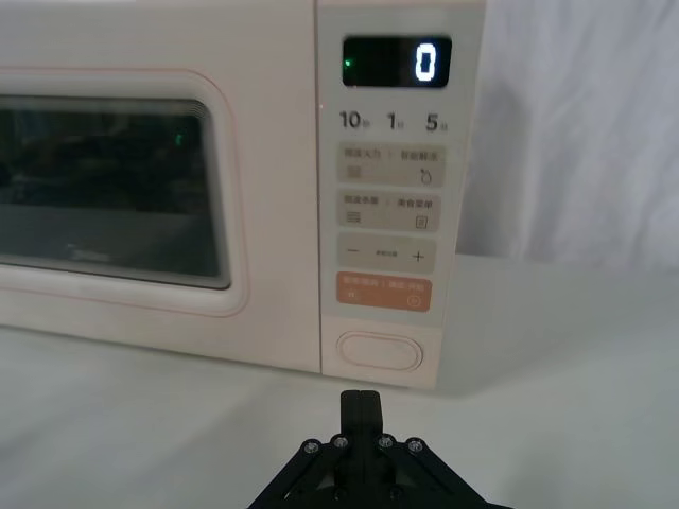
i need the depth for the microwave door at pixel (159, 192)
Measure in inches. 10.6 inches.
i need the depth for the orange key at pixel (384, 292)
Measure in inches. 10.2 inches.
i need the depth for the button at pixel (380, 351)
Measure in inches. 11.1 inches.
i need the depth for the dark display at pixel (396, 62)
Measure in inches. 8.0 inches.
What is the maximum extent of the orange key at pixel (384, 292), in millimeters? 58 millimeters.
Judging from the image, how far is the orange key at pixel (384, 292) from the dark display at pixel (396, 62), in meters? 0.130 meters.
